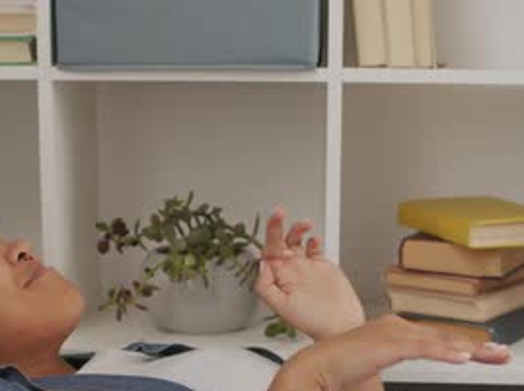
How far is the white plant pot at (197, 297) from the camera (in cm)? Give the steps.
Opposite edges: (149, 314), (255, 296)
True span ≈ 17.3 cm
Span in pixels = sqrt((255 - 149)^2 + (314 - 296)^2) = 108 px
Focal length ≈ 1350 px
Distance from the camera = focal length * true span / span in pixels = 1350 * 17.3 / 108 = 216.2 cm
